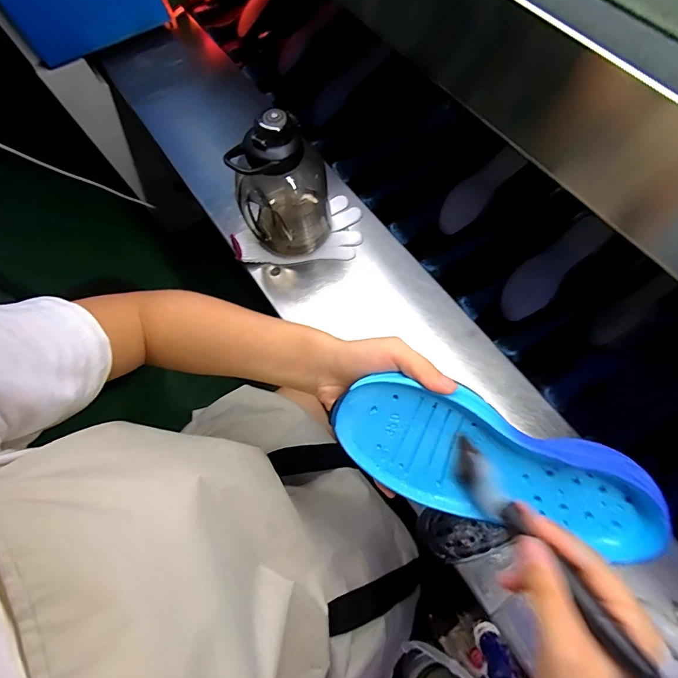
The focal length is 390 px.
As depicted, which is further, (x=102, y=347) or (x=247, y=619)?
(x=102, y=347)

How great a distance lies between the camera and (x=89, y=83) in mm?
867

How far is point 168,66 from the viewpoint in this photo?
85.0 cm

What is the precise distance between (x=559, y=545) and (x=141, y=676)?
217 mm

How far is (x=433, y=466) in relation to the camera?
0.31 m

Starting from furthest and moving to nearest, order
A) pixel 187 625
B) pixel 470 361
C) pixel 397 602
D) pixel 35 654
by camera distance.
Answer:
pixel 470 361 > pixel 397 602 > pixel 187 625 > pixel 35 654

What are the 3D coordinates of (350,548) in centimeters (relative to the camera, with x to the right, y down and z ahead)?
(1.5, 22.8, 45.6)

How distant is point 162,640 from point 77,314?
20.2 cm

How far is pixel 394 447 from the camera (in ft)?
1.00

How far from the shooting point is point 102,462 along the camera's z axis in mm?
236

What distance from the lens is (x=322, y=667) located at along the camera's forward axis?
34.0cm

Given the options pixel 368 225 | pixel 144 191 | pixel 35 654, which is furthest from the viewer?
pixel 144 191

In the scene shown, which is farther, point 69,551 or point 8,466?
point 8,466

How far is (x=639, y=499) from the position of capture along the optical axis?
28.4 cm

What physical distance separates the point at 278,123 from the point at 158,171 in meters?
0.80

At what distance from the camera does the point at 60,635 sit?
6.79 inches

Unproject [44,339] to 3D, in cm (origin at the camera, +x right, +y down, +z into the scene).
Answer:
(-17.8, -0.2, 25.6)

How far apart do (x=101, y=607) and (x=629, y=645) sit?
0.24 m

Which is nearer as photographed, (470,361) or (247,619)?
(247,619)

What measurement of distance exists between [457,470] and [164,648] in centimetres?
20.5

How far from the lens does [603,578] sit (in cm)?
22.2

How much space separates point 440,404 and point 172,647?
7.90 inches

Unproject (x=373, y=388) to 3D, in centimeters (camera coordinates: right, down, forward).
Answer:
(2.6, 3.5, 28.9)
